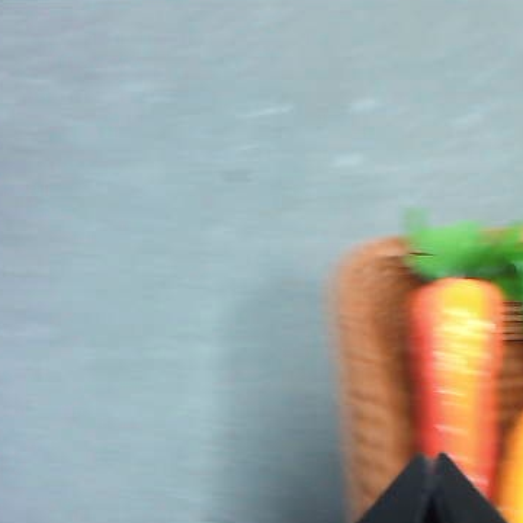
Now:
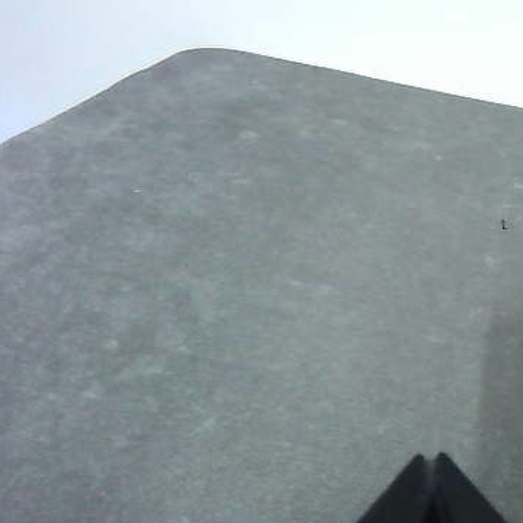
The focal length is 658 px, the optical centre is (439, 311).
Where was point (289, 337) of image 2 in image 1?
[1, 404]
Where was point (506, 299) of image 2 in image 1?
[239, 277]
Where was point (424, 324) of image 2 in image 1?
[152, 337]
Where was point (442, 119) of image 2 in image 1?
[159, 39]
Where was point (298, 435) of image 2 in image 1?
[24, 520]
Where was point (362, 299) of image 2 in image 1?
[79, 328]
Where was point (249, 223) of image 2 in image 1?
out of view
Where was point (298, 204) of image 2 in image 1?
out of view
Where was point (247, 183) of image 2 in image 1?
out of view
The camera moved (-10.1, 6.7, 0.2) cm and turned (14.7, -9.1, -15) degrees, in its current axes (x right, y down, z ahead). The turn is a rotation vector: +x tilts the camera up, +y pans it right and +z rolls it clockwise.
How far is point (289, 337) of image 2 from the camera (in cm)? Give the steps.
In image 1: (1, 404)
Lens distortion: small
Without the rotation = (1, 404) rotated by (-14.7, 9.1, 15) degrees = (92, 465)
Disparity in x = 92 - 289 = -197 px
Pixels from centre = 92 - 439 = -347 px
Depth = (focal length × move right - pixels from centre × move ahead) / disparity = (658 × (-10.1) - (-347) × 0.2) / (-197) = (-6645.8 - (-69.4)) / (-197) = -6576.4 / (-197) = 33.4 cm
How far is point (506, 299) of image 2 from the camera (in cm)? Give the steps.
In image 1: (239, 277)
Lens distortion: small
Without the rotation = (239, 277) rotated by (-14.7, 9.1, 15) degrees = (340, 408)
Disparity in x = 340 - 506 = -166 px
Pixels from centre = 340 - 439 = -99 px
Depth = (focal length × move right - pixels from centre × move ahead) / disparity = (658 × (-10.1) - (-99) × 0.2) / (-166) = (-6645.8 - (-19.8)) / (-166) = -6626 / (-166) = 39.9 cm
